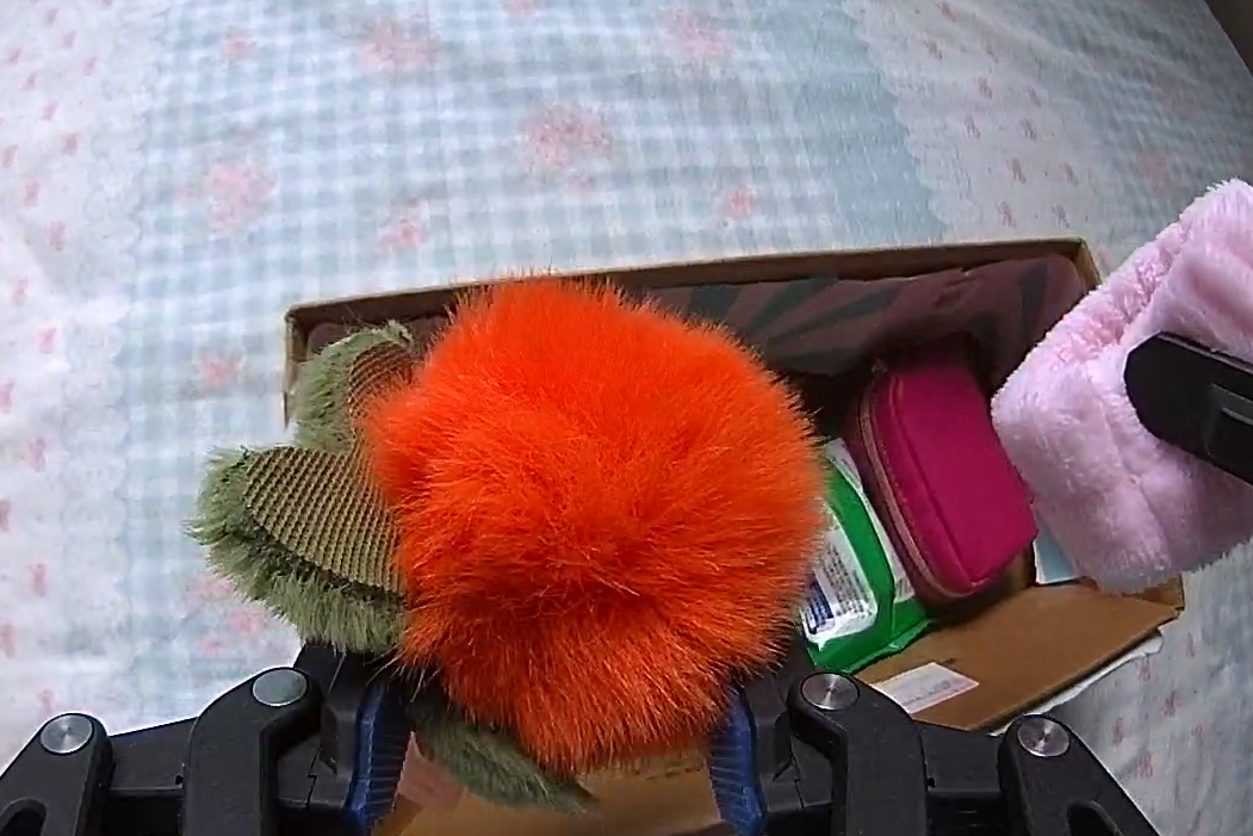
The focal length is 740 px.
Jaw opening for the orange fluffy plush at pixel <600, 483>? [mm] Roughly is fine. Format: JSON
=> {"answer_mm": 57}
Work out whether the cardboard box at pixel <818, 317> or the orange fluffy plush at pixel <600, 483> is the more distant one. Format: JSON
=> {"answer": "cardboard box"}
